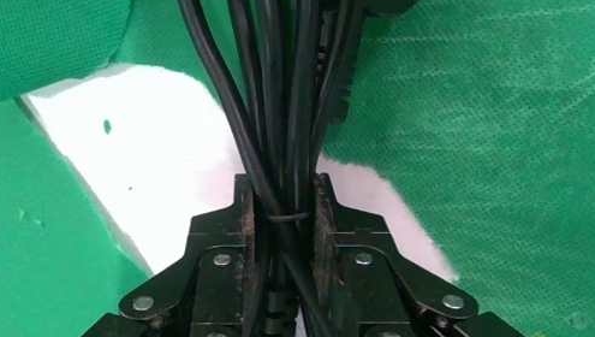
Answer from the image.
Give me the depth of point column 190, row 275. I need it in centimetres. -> 11.6 centimetres
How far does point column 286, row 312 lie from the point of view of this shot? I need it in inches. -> 6.3 inches
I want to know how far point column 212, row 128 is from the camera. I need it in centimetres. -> 17.3 centimetres
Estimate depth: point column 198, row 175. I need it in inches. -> 7.0 inches
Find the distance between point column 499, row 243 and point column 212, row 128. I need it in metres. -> 0.098 metres
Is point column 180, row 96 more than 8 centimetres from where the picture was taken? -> Yep
